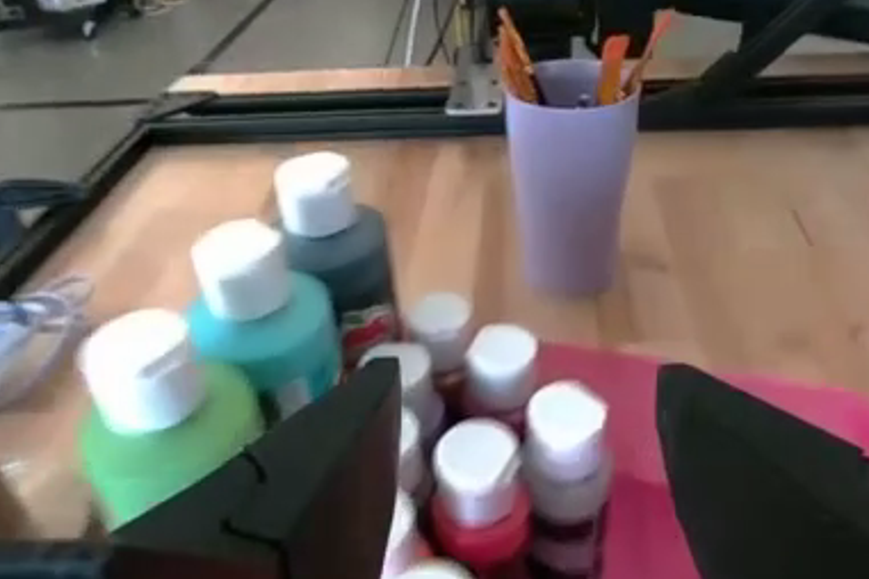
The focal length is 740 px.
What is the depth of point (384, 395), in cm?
9.3
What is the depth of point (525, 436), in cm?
26.0
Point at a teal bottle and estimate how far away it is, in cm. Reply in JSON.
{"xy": [261, 313], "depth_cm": 23.5}
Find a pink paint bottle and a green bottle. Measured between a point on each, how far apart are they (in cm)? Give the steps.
Pink paint bottle: pixel (505, 345), depth ≈ 28.1 cm
Green bottle: pixel (174, 418), depth ≈ 19.7 cm
Offset across the image ≈ 9.4 cm
Depth offset = 28.1 - 19.7 = 8.4 cm
Total distance = √(offset across the image² + depth offset²) = √(9.4² + 8.4²) = 12.6 cm
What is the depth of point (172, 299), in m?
0.49
